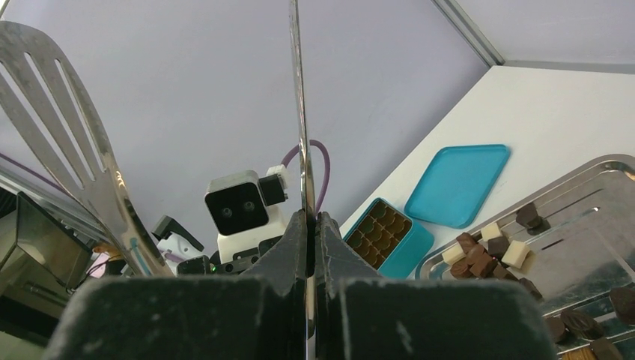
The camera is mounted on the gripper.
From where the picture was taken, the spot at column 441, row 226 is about 24.3 in away.
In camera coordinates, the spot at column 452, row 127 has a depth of 31.0 in.
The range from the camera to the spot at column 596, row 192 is 16.8 in.
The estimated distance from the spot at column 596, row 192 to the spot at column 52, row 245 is 43.8 in.
